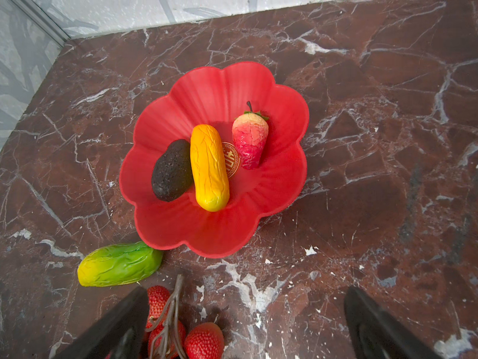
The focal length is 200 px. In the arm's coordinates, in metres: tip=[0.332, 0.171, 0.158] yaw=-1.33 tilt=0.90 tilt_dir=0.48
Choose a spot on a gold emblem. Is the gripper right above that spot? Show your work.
Gold emblem: at (231, 159)
Spot straight below the gripper: (279, 281)
Gap right in the picture ≈ -0.059 m
Gap up in the picture ≈ 0.151 m
Picture right, in the arm's axes = (cos(yaw), sin(yaw)) = (cos(-1.33), sin(-1.33)) = (0.238, -0.971)
Picture up, in the arm's axes = (-sin(yaw), cos(yaw)) = (0.971, 0.238)
Move = gap right × picture right + gap up × picture up = -0.059 × (0.238, -0.971) + 0.151 × (0.971, 0.238) = (0.133, 0.093) m
Goal = tip + move = (0.332, 0.171) + (0.133, 0.093) = (0.465, 0.264) m
Distance to move = √(0.133² + 0.093²) = 0.162 m
Lined up (within 0.02 m)? 0.162 ≥ 0.02, so no
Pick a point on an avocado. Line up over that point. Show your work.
Avocado: at (171, 171)
Spot straight below the gripper: (279, 281)
Gap right in the picture ≈ -0.119 m
Gap up in the picture ≈ 0.119 m
Picture right, in the arm's axes = (cos(yaw), sin(yaw)) = (cos(-1.33), sin(-1.33)) = (0.238, -0.971)
Picture up, in the arm's axes = (-sin(yaw), cos(yaw)) = (0.971, 0.238)
Move = gap right × picture right + gap up × picture up = -0.119 × (0.238, -0.971) + 0.119 × (0.971, 0.238) = (0.087, 0.144) m
Goal = tip + move = (0.332, 0.171) + (0.087, 0.144) = (0.419, 0.315) m
Distance to move = √(0.087² + 0.144²) = 0.168 m
Lined up before the move (within 0.02 m)? 0.168 ≥ 0.02, so no
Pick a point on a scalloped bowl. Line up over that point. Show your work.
Scalloped bowl: at (213, 87)
Spot straight below the gripper: (279, 281)
Gap right in the picture ≈ -0.077 m
Gap up in the picture ≈ 0.251 m
Picture right, in the arm's axes = (cos(yaw), sin(yaw)) = (cos(-1.33), sin(-1.33)) = (0.238, -0.971)
Picture up, in the arm's axes = (-sin(yaw), cos(yaw)) = (0.971, 0.238)
Move = gap right × picture right + gap up × picture up = -0.077 × (0.238, -0.971) + 0.251 × (0.971, 0.238) = (0.225, 0.135) m
Goal = tip + move = (0.332, 0.171) + (0.225, 0.135) = (0.557, 0.306) m
Distance to move = √(0.225² + 0.135²) = 0.262 m
Lined up before the move (within 0.02 m)? 0.262 ≥ 0.02, so no
